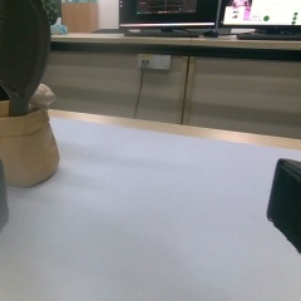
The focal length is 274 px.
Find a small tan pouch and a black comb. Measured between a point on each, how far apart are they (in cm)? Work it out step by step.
Small tan pouch: at (17, 147), depth ≈ 27.2 cm
Black comb: at (18, 46), depth ≈ 21.0 cm
Difference in the image plane ≈ 8.0 cm
Depth difference = 27.2 - 21.0 = 6.2 cm
Distance = √(difference in the image plane² + depth difference²) = √(8.0² + 6.2²) = 10.1 cm
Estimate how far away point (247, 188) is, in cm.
28.6
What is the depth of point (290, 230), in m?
0.082
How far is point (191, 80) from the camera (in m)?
1.421
